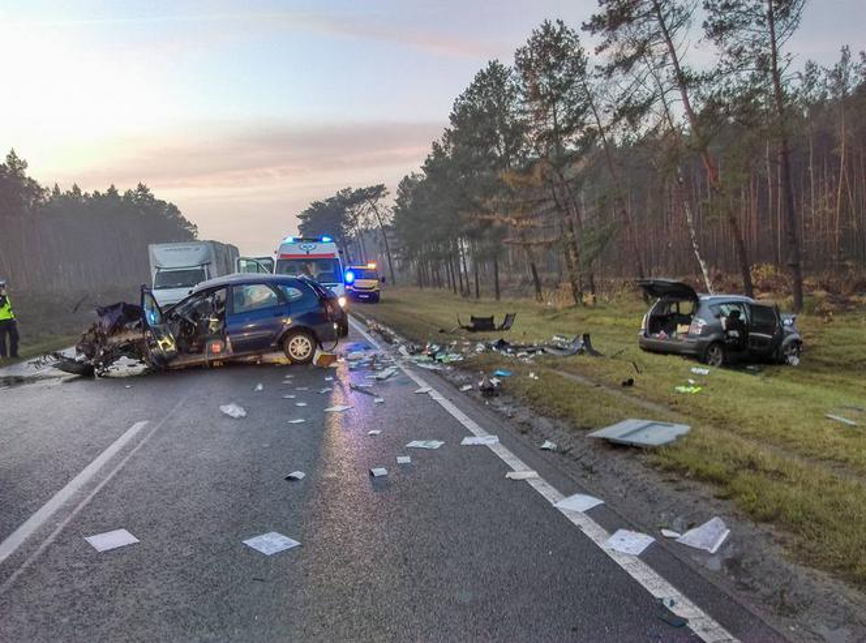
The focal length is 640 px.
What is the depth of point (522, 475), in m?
5.445
